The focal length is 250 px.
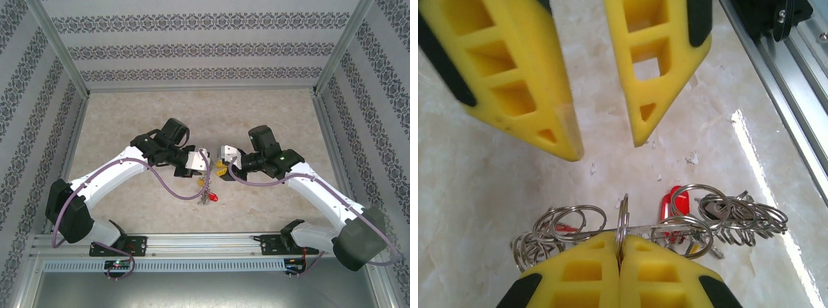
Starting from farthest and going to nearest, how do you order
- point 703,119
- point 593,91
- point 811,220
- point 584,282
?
point 593,91 → point 703,119 → point 811,220 → point 584,282

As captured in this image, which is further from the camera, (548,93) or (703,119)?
(703,119)

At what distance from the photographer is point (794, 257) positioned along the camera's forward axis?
22.9 cm

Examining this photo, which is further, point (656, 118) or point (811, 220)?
point (811, 220)

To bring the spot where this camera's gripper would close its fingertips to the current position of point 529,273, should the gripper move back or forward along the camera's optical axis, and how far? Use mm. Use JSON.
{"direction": "back", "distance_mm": 30}

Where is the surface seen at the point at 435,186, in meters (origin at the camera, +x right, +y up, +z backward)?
(-0.255, -0.041, -0.345)

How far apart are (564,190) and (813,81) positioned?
304mm

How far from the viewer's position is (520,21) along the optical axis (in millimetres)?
66

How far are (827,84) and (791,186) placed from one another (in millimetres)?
120

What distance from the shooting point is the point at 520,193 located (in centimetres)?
31.2

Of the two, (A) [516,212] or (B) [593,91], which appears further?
(B) [593,91]

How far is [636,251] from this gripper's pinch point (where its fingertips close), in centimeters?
1.8

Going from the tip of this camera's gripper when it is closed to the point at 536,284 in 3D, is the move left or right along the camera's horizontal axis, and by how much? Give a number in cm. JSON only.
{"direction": "left", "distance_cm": 2.0}

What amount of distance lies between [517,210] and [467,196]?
78mm

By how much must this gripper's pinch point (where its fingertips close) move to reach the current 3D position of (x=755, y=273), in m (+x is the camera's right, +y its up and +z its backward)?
(0.126, -0.075, -0.138)

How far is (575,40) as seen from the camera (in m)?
0.365

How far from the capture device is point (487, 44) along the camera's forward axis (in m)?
0.064

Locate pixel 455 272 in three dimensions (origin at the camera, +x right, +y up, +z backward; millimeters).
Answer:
(-197, -141, -300)

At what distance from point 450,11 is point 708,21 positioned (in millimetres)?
64

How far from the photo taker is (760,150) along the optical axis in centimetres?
26.3

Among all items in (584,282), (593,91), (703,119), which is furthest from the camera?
(593,91)

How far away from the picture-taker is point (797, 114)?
0.266 meters

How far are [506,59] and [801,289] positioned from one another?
0.285 m

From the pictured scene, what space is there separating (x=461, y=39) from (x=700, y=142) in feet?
0.833

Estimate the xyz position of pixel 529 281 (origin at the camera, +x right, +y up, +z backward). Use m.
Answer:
(-0.021, -0.030, -0.060)

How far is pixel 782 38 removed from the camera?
0.279 metres

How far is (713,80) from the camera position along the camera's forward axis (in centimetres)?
29.8
